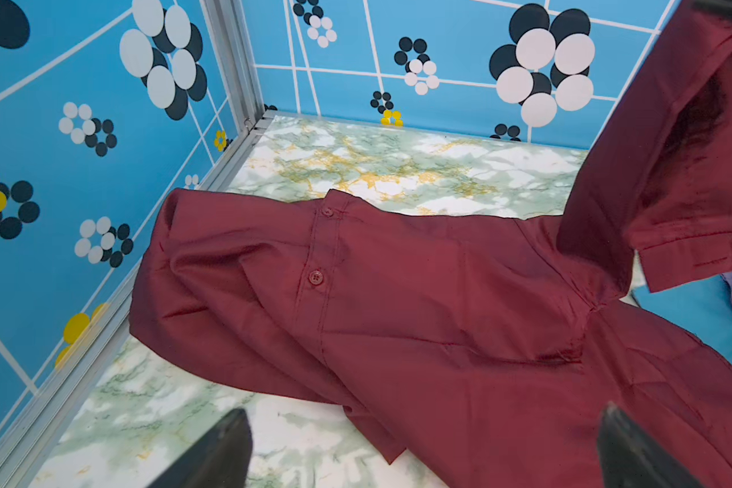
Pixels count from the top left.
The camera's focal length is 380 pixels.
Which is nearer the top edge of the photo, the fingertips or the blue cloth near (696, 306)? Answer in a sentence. The blue cloth near (696, 306) is closer to the top edge than the fingertips.
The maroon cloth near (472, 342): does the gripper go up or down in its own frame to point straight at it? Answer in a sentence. In gripper coordinates, the vertical direction toward the maroon cloth near (472, 342) is down.
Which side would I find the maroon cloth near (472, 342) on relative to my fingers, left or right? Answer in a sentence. The side of the gripper that the maroon cloth near (472, 342) is on is the right.
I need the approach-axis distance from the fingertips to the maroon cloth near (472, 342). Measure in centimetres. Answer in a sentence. The gripper's remaining advance to be level with the maroon cloth near (472, 342) is 17.8 centimetres.
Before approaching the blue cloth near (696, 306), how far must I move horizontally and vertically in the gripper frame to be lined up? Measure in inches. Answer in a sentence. The alignment correction needed for the blue cloth near (696, 306) in gripper coordinates is 12.0 inches right and 7.3 inches down.
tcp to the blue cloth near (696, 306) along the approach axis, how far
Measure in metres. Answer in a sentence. Counting only the direction the gripper points, the blue cloth near (696, 306) is ahead of the jaw tips by 0.262 metres.
